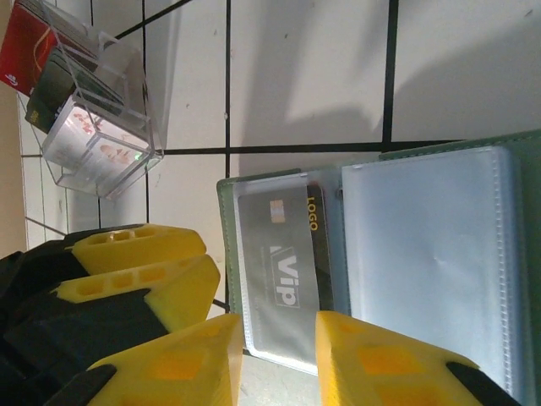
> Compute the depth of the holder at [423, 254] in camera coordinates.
about 0.125m
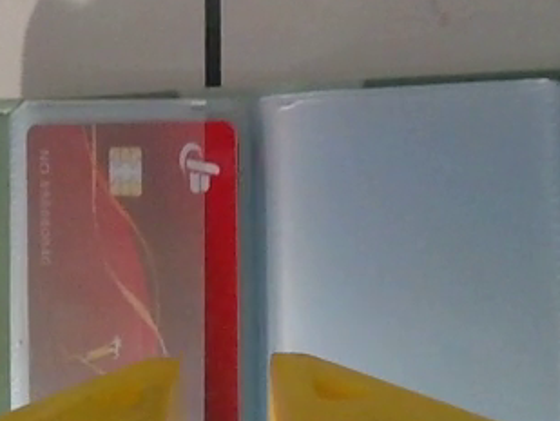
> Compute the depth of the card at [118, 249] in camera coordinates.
about 0.161m
